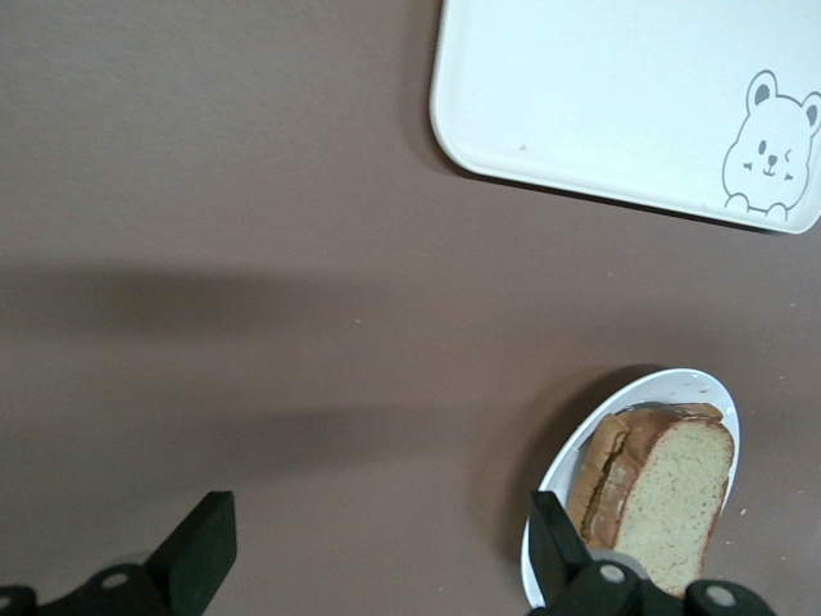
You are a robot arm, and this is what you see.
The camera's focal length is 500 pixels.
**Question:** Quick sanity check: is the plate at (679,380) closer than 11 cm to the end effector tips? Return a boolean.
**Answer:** false

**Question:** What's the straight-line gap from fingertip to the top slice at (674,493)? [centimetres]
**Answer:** 25.8

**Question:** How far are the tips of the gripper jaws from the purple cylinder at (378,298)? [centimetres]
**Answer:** not in view

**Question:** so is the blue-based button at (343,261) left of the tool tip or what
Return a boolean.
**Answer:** not visible

